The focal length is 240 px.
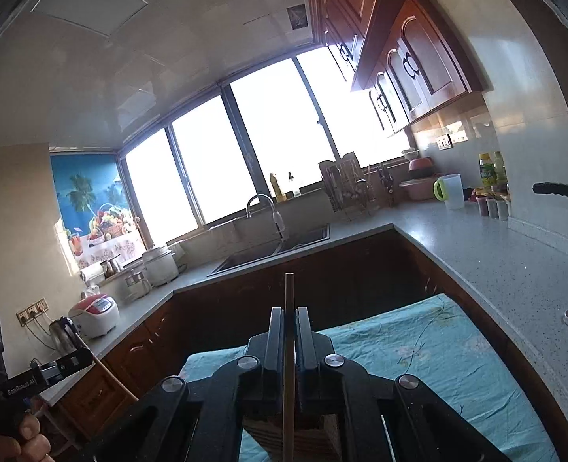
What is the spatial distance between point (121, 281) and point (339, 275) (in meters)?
1.647

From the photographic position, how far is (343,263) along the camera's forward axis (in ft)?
4.093

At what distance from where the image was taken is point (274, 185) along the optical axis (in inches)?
69.96

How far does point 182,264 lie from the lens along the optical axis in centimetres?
200.9

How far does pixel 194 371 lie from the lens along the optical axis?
1.906ft

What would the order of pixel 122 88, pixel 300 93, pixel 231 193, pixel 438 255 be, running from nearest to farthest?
pixel 438 255
pixel 122 88
pixel 300 93
pixel 231 193

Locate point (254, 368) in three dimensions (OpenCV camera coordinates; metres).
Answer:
(-0.010, 0.045, 0.072)

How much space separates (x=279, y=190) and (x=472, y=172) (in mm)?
1309

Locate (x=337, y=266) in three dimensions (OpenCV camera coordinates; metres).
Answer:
(0.284, 0.183, 1.256)

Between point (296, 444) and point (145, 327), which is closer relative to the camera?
point (296, 444)

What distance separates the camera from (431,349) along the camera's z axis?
0.376 meters

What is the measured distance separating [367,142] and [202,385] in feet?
6.532

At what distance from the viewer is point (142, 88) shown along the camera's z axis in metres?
1.412

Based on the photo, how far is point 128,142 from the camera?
6.817 ft

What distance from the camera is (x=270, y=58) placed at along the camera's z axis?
1.724 meters

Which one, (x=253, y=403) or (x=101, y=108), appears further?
(x=101, y=108)

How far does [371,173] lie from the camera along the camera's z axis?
4.927ft

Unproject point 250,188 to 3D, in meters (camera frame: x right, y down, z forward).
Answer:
(-0.282, -0.360, 2.025)

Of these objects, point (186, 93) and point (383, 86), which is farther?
point (186, 93)

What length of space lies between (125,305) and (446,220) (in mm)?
2092

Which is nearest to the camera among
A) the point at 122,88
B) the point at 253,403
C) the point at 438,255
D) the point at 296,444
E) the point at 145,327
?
the point at 253,403

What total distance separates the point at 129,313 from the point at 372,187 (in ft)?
5.886

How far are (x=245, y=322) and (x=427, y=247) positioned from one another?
1140 millimetres
